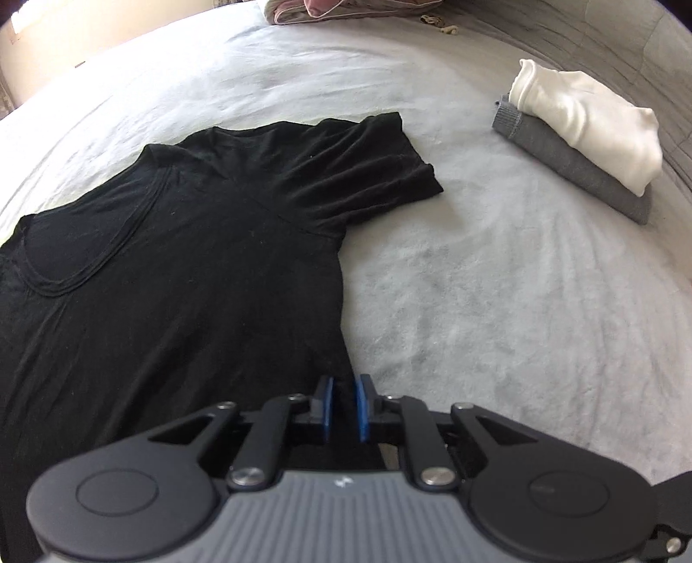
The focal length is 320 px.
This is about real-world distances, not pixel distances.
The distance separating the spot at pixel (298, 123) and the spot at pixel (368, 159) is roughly 92 mm.
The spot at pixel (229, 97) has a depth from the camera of 316 mm.
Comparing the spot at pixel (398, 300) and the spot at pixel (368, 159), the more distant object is the spot at pixel (368, 159).
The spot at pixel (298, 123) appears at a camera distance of 277 mm.
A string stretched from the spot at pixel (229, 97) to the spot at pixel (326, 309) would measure 316 mm.
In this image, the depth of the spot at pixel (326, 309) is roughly 181 mm.
